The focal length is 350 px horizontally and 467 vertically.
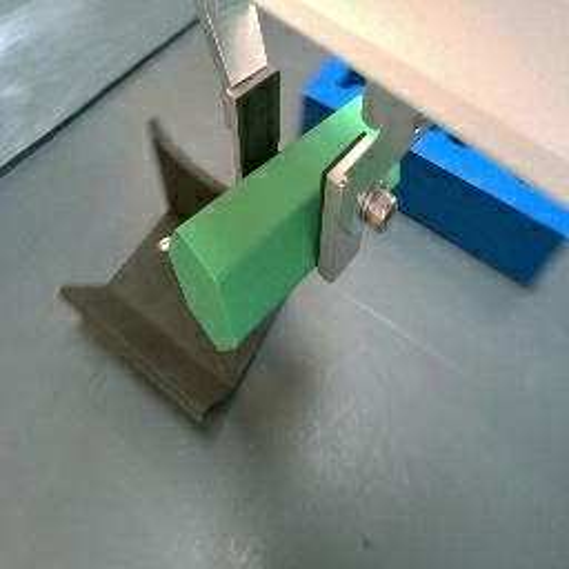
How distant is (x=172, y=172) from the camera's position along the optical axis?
0.264 meters

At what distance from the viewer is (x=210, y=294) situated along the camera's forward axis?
11.5 cm

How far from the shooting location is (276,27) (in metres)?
0.455

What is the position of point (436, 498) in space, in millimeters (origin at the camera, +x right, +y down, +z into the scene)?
(100, 101, 216)

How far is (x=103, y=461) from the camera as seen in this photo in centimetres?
21.7

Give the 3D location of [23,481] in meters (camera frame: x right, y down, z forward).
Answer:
(-0.156, 0.091, 0.211)

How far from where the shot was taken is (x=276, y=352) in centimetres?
25.5

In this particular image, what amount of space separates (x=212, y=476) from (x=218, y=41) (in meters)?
0.183

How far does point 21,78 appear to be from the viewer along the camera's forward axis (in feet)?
1.069

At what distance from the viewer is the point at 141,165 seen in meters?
0.333

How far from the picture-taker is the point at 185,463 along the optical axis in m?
0.219

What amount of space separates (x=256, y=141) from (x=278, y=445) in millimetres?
150

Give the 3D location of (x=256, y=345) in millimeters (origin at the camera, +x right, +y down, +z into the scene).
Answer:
(-15, 33, 250)

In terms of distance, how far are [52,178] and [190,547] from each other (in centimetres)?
27.5

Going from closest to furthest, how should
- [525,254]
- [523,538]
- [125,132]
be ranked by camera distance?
[523,538] < [525,254] < [125,132]

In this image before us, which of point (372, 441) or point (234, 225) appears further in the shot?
point (372, 441)

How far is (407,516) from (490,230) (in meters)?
0.182

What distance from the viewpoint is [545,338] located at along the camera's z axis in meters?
0.270

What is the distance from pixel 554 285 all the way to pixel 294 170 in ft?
0.931

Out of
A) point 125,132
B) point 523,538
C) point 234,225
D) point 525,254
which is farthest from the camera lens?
point 125,132

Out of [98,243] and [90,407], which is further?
[98,243]

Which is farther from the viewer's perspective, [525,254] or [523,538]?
[525,254]

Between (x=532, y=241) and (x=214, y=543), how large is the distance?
279 mm
